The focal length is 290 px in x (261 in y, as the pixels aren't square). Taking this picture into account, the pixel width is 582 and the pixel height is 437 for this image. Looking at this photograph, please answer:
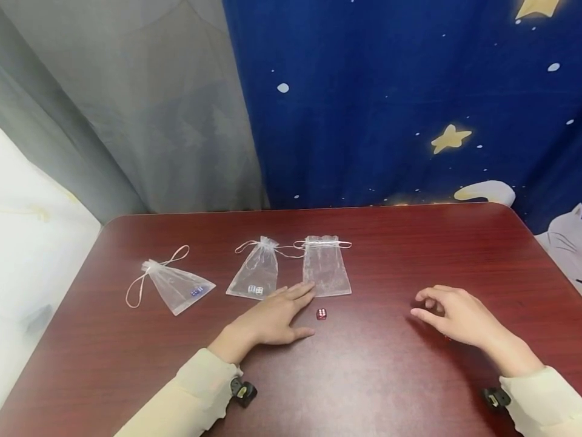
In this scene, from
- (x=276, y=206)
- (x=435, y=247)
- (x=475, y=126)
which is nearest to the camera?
(x=475, y=126)

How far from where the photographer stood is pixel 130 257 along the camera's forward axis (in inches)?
24.36

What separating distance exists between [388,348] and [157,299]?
0.425 m

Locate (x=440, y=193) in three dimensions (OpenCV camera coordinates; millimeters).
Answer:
(361, -67, 679)

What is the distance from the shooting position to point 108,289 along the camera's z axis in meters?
0.572

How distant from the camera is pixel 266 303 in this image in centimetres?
48.5

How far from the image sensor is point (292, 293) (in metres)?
0.515

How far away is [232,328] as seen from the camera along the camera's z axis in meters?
0.429

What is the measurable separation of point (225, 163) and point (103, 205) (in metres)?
0.314

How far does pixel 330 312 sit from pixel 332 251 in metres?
0.137

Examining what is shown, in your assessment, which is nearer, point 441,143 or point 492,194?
point 441,143

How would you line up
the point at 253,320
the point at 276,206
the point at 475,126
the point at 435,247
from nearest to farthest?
the point at 253,320
the point at 475,126
the point at 435,247
the point at 276,206

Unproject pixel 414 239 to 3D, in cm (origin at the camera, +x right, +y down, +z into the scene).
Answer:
(28.3, 5.2, 64.4)

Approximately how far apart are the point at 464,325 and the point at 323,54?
48.8cm

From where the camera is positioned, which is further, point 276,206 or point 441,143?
point 276,206

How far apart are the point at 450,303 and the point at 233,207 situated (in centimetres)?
50.6

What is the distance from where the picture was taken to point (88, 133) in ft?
2.034

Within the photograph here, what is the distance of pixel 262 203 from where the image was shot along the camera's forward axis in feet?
2.308

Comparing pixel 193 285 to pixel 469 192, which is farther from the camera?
pixel 469 192

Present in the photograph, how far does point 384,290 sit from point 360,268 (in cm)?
6.9

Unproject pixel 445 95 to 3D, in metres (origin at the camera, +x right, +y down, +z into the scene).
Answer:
(0.264, -0.233, 0.479)

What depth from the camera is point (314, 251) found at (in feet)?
1.988

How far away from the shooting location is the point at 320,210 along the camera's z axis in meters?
0.716
